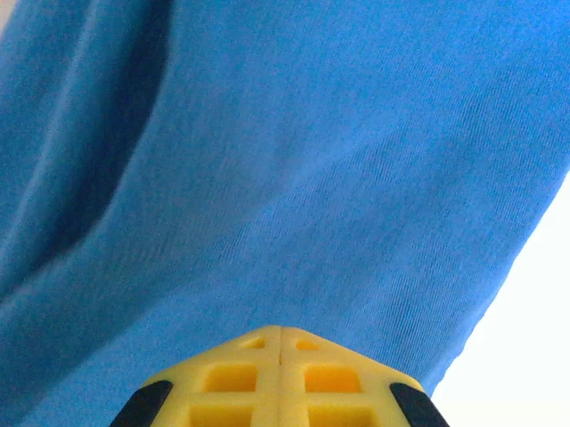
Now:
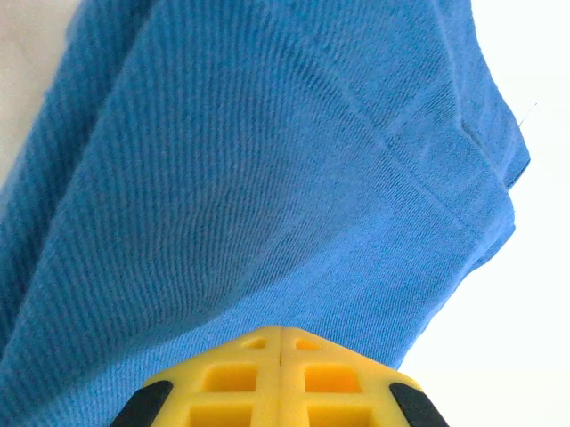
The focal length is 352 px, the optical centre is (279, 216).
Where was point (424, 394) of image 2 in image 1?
on the gripper
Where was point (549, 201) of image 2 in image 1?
out of view
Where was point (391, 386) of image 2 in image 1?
on the gripper
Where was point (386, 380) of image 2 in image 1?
on the gripper
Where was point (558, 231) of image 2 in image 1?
out of view
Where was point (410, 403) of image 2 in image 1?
on the gripper
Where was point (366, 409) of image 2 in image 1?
on the gripper
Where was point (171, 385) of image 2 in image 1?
on the gripper
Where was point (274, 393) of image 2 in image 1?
on the gripper
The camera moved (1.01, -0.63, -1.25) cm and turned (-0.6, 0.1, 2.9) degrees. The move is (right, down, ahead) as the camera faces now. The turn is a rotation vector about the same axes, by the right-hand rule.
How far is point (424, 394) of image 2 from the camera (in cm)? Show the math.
Match in image 1: it moves with the camera, so can't triangulate
Depth by eye ≈ 6.0 cm
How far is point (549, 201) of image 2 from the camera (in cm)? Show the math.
Match in image 1: out of view, so can't triangulate
Depth by eye ≈ 26.1 cm
